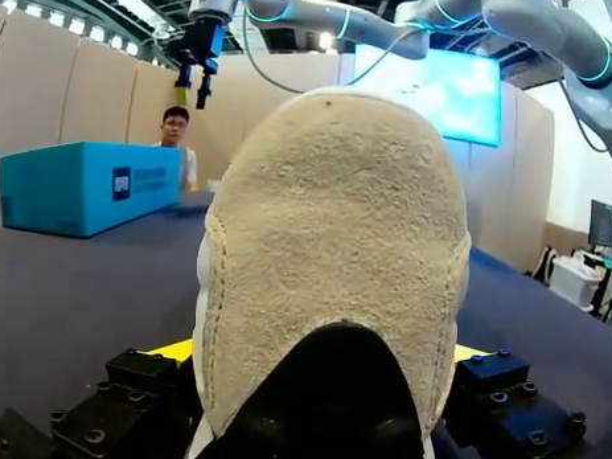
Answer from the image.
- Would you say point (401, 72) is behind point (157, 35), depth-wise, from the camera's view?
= No.
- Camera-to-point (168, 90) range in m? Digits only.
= 2.36
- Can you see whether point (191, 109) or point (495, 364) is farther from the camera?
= point (191, 109)
